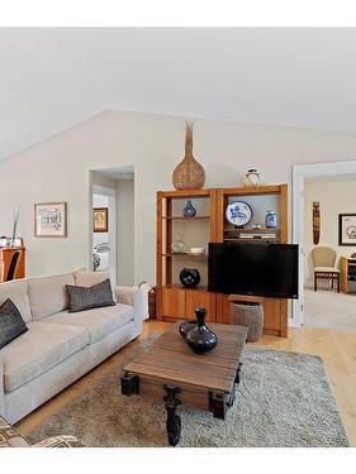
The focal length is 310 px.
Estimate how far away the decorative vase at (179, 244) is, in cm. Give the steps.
Endpoints: (178, 233), (178, 253)
Physical span ≈ 28.6 cm
Apparent span = 253 - 233 = 20 px
Depth = focal length · physical span / apparent span = 310 · 28.6 / 20 = 443.3 cm
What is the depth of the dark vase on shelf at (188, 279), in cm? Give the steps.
Endpoints: (179, 278), (200, 278)
Physical span ≈ 30.5 cm
Apparent span = 200 - 179 = 21 px
Depth = focal length · physical span / apparent span = 310 · 30.5 / 21 = 450.2 cm
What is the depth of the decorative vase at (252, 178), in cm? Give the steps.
Endpoints: (242, 178), (261, 178)
Physical span ≈ 23.0 cm
Apparent span = 261 - 242 = 19 px
Depth = focal length · physical span / apparent span = 310 · 23.0 / 19 = 375.3 cm
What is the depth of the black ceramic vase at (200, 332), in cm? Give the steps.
Endpoints: (201, 307), (201, 354)
Physical span ≈ 32.7 cm
Apparent span = 354 - 307 = 47 px
Depth = focal length · physical span / apparent span = 310 · 32.7 / 47 = 215.7 cm
